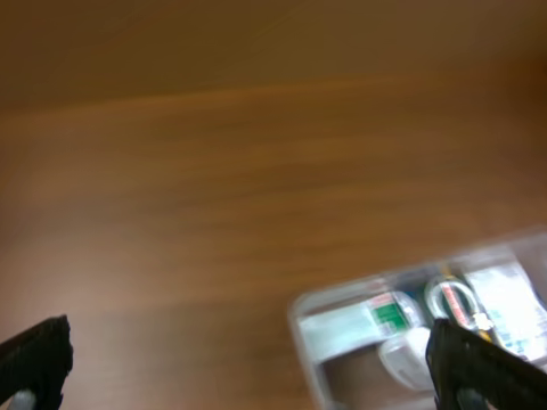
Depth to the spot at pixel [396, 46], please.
About 64.3 centimetres.

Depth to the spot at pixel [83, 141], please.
About 60.8 centimetres.

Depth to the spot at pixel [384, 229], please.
About 53.5 centimetres.

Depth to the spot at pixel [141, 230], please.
About 52.9 centimetres.

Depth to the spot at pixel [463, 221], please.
About 54.2 centimetres.

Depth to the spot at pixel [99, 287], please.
About 48.7 centimetres.

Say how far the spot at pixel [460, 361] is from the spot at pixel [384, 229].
About 46.7 centimetres.

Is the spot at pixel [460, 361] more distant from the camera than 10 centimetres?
No.

